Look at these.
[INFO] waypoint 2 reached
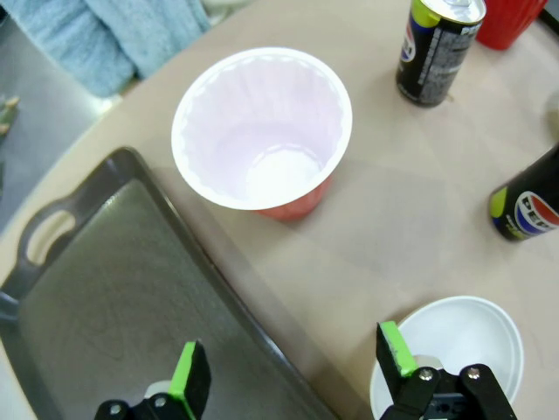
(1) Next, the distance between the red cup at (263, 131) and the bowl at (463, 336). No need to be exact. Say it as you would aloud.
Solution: Twenty-two centimetres
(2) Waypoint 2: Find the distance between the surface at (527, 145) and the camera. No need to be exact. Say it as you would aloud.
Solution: Twenty-four centimetres
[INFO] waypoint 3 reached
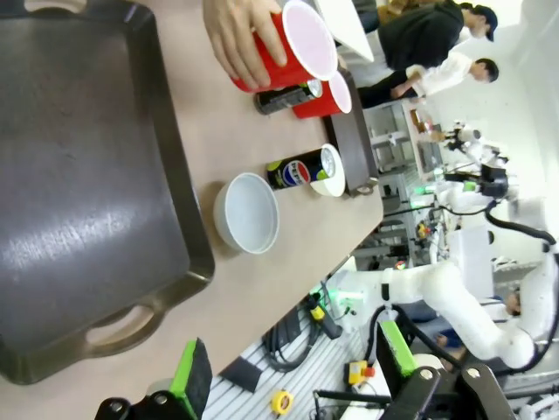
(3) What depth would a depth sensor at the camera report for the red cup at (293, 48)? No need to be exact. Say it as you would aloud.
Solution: Thirty centimetres
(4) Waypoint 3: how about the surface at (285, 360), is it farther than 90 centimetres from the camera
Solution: No
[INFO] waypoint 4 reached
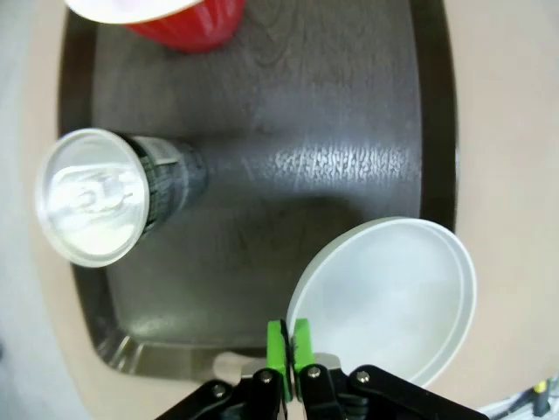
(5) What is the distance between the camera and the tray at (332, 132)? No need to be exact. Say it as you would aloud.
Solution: Twenty-two centimetres
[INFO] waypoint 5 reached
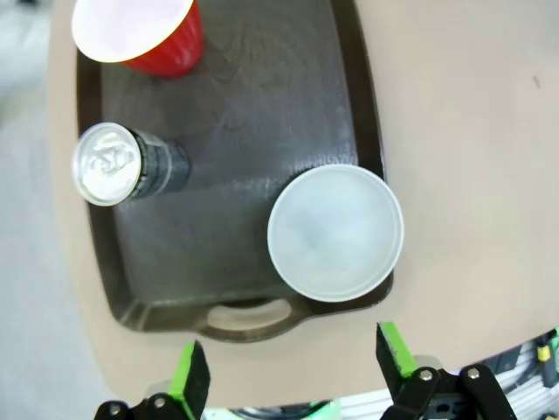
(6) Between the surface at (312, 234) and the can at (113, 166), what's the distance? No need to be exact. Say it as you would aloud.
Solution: Nineteen centimetres
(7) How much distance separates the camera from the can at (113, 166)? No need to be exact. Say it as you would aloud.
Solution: Nineteen centimetres
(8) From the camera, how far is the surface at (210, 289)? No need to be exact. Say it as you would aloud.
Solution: Thirty-two centimetres
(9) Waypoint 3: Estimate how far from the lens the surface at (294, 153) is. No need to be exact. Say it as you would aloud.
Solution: Sixty-two centimetres
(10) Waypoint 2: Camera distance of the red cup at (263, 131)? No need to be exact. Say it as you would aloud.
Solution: Twenty-four centimetres
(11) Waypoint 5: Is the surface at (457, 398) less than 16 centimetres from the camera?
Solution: Yes
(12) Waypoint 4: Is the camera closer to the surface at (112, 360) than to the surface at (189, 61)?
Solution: No
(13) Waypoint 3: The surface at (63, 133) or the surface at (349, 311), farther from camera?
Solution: The surface at (349, 311)
